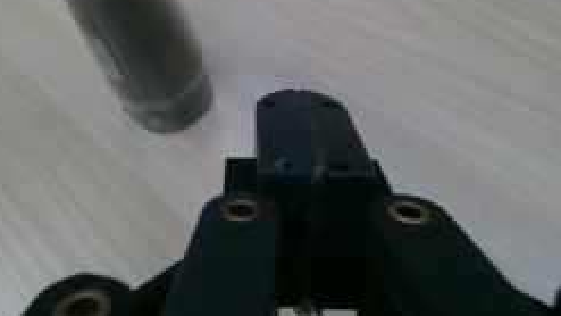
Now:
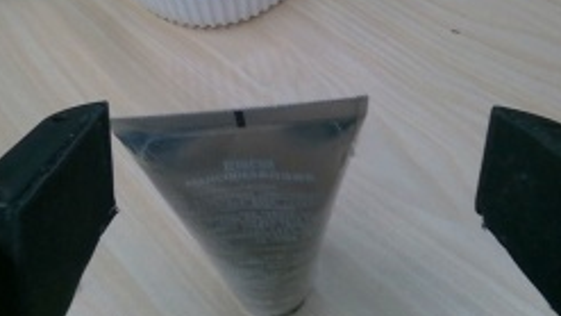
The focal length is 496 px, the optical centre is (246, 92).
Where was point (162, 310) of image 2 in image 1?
[103, 142]
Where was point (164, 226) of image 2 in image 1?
hidden
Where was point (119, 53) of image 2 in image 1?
out of view
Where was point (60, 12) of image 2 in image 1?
out of view
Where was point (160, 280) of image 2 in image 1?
[101, 116]
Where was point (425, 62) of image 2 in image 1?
out of view
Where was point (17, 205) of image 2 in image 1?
on the gripper
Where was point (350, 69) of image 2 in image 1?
out of view
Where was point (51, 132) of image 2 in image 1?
on the gripper
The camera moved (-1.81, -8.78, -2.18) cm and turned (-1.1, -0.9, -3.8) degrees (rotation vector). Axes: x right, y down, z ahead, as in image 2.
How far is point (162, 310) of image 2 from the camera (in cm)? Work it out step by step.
In image 1: (103, 142)
Lens distortion: small
With the camera's turn undone = (103, 142) rotated by (1.1, 0.9, 3.8) degrees = (109, 123)
Shift in y = 123 − 310 = -187 px
Pixels from centre = 123 − 92 = 31 px
Depth = (focal length × move down − pixels from centre × move ahead) ÷ shift = (496 × (-8.78) − 31 × (-2.18)) ÷ (-187) = (-4354.88 − (-67.58)) ÷ (-187) = -4287.3 ÷ (-187) = 22.9 cm
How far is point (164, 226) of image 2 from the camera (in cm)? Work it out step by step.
In image 1: hidden, so can't triangulate
Depth by eye ≈ 25.1 cm
